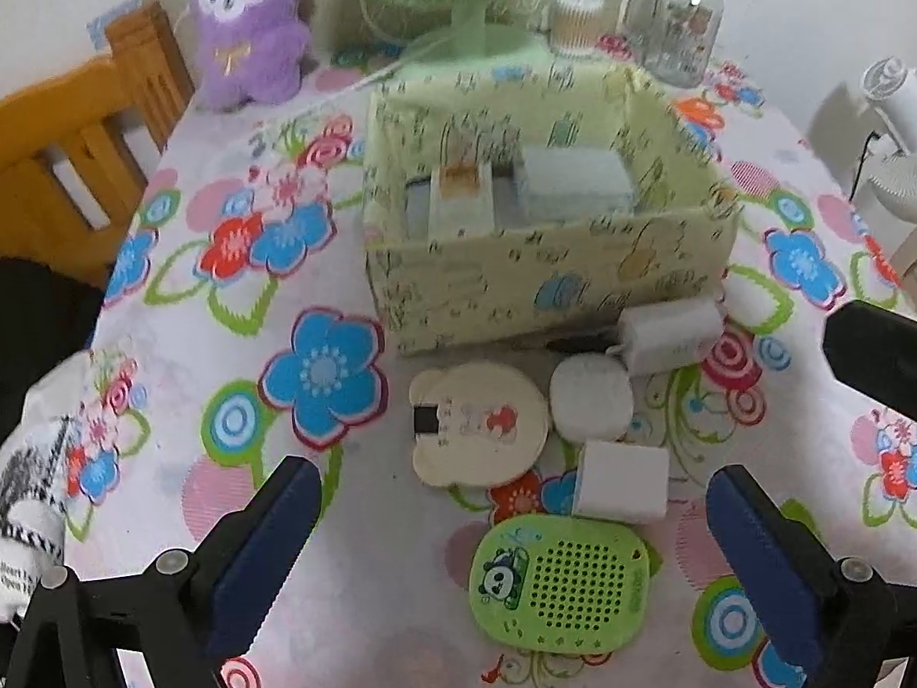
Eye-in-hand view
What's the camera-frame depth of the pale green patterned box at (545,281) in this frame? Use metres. The pale green patterned box at (545,281) appears at a camera distance of 0.242 metres.
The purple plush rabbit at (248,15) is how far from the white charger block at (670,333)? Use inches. A string stretched from the white charger block at (670,333) to the purple plush rabbit at (248,15) would measure 18.7 inches.
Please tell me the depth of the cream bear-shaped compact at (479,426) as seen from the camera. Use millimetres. The cream bear-shaped compact at (479,426) has a depth from the camera of 258 millimetres.
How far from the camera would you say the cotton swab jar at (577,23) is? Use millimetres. The cotton swab jar at (577,23) is at a depth of 454 millimetres.
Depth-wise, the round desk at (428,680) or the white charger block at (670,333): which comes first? Of the two, the round desk at (428,680) and the white charger block at (670,333), the one nearest the camera is the round desk.
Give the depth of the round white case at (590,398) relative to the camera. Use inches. The distance between the lens and the round white case at (590,398) is 10.1 inches.
